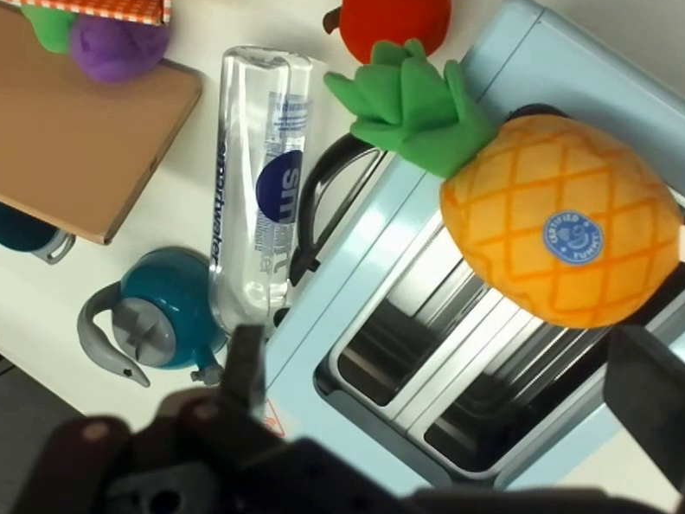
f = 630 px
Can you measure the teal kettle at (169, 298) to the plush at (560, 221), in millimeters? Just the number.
407
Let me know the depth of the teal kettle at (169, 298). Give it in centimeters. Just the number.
58.2
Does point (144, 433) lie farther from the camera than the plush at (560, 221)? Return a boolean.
false
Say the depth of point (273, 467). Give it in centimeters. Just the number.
9.2
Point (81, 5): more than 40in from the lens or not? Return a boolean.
false
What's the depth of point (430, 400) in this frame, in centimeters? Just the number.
39.3
